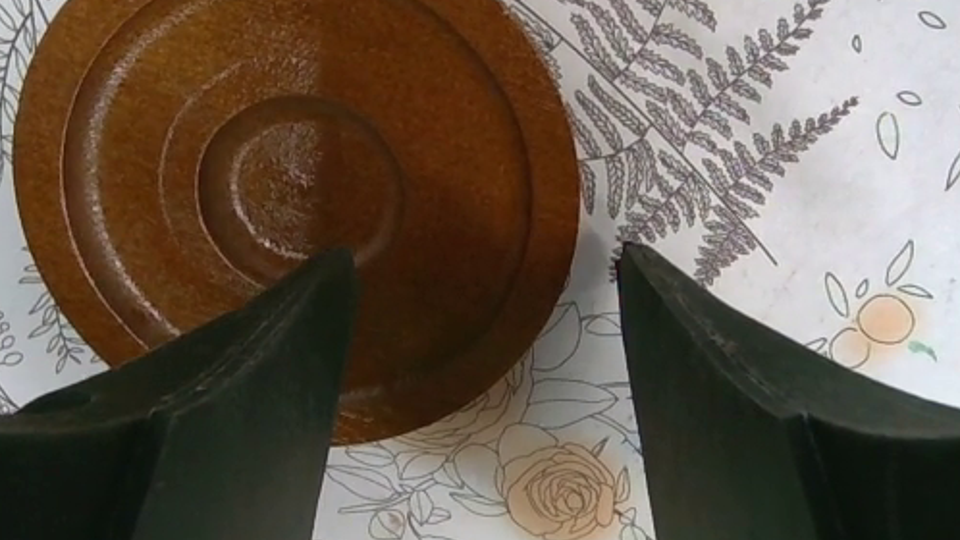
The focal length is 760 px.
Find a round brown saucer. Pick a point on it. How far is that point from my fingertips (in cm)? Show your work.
Where the fingertips would meet: pixel (485, 262), depth ~ 14.9 cm
Round brown saucer: pixel (270, 87), depth ~ 14.4 cm
Ahead = object depth - fingertip depth = 14.4 - 14.9 = -0.5 cm
Right of the fingertips ~ -4.1 cm
Down from the fingertips ~ -3.4 cm
Distance = sqrt(ahead**2 + right**2 + down**2) = sqrt((-0.5)**2 + (-4.1)**2 + (-3.4)**2) = 5.3 cm
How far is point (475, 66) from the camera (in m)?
0.141
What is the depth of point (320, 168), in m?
0.148
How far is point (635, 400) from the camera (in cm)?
13.4
